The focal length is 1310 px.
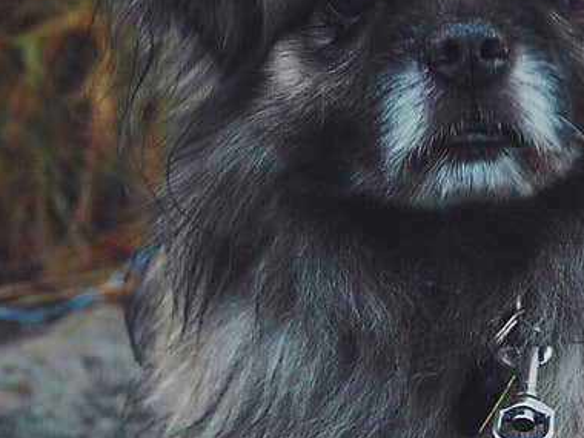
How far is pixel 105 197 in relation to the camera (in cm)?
432

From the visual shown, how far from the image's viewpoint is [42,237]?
13.5ft

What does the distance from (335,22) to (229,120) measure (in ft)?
0.94

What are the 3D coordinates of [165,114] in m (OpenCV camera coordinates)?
(-0.26, -0.21, 2.71)

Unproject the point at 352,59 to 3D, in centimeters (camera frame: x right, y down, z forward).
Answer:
(10, -27, 221)

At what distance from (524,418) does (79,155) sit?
2.38 m

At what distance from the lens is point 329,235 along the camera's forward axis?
7.72 ft

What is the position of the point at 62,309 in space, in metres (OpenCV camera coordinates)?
(-0.65, 0.26, 3.86)

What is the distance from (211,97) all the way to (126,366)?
132cm

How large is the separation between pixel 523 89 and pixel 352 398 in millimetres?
691

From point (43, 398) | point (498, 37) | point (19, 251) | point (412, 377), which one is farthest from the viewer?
point (19, 251)

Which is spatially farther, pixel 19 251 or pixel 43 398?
pixel 19 251

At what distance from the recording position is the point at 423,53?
2.04m

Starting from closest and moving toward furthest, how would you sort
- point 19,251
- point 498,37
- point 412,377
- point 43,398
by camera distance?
point 498,37
point 412,377
point 43,398
point 19,251

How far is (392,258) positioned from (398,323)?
0.12 m

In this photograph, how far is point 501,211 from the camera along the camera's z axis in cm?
223

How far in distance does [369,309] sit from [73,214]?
81.6 inches

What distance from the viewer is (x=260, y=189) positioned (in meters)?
2.36

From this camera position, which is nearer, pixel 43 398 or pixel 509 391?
pixel 509 391

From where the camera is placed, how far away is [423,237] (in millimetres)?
2279

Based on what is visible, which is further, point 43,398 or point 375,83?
point 43,398

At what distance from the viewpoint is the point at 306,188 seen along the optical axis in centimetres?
231

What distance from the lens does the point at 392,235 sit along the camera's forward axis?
230cm
